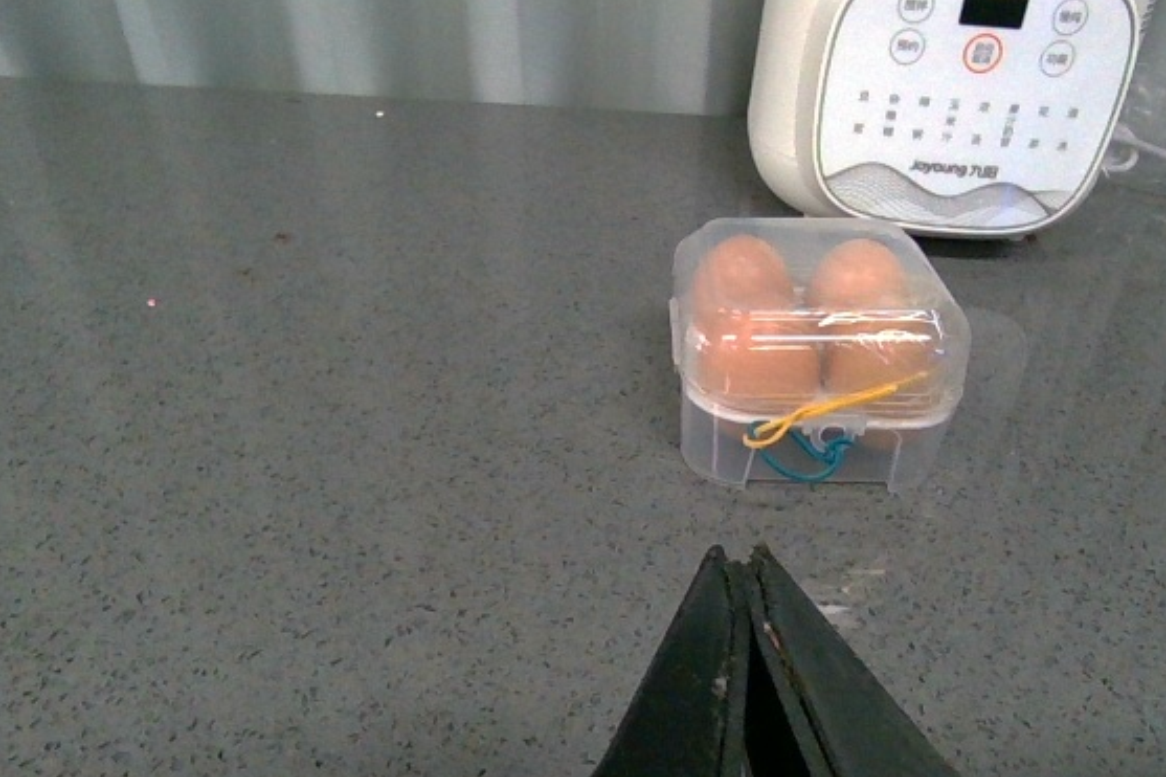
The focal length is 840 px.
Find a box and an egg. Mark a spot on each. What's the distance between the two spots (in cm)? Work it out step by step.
Box: at (821, 336), depth ≈ 28.3 cm
Egg: at (756, 367), depth ≈ 28.1 cm
Gap in the image plane ≈ 2.5 cm
Depth gap = 28.3 - 28.1 = 0.2 cm
Distance = √(gap in the image plane² + depth gap²) = √(2.5² + 0.2²) = 2.5 cm
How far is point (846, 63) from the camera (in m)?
0.42
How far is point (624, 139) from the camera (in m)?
0.64
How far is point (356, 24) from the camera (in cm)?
68.1
